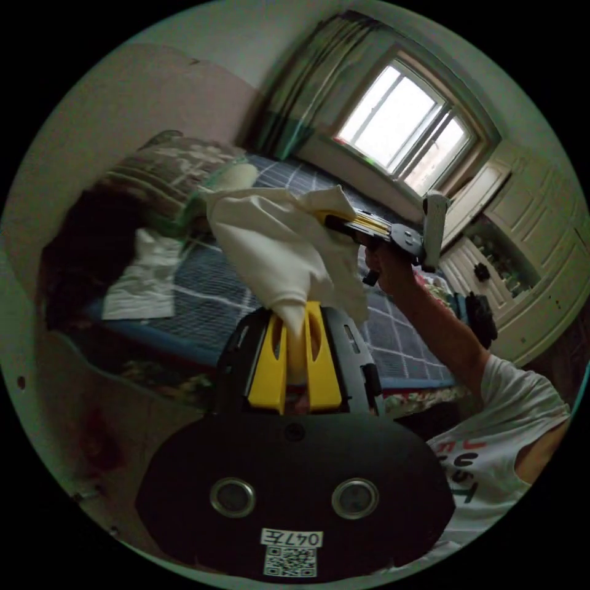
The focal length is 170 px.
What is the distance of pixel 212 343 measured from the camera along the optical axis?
0.307 meters

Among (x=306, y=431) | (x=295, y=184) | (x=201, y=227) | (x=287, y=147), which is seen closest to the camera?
(x=306, y=431)

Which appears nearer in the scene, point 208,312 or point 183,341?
point 183,341

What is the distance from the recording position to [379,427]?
0.046 metres

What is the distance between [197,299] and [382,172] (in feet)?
7.409

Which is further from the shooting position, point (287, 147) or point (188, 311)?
point (287, 147)

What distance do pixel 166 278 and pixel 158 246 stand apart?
92 millimetres

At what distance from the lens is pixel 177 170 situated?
0.317m

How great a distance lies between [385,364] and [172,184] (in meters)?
0.796

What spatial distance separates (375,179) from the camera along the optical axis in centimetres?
161.8

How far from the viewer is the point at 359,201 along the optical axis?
62.34 inches

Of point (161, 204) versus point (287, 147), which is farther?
point (287, 147)

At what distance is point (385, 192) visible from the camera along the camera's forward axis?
1.726m

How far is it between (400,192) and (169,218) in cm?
238.9

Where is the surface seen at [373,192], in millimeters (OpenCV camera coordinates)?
(937, -1318, 1764)

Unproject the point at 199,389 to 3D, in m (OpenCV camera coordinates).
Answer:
(-0.177, 0.161, 0.261)

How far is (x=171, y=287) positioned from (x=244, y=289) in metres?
0.173

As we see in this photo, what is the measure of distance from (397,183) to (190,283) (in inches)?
95.81

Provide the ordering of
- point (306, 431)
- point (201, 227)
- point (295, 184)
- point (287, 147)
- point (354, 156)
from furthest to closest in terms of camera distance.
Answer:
1. point (354, 156)
2. point (287, 147)
3. point (295, 184)
4. point (201, 227)
5. point (306, 431)

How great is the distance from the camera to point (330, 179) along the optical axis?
1.658m

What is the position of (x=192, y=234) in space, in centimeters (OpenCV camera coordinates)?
(-30.5, -19.3, 43.3)

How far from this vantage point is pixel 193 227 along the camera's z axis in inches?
17.01

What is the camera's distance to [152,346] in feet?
0.796
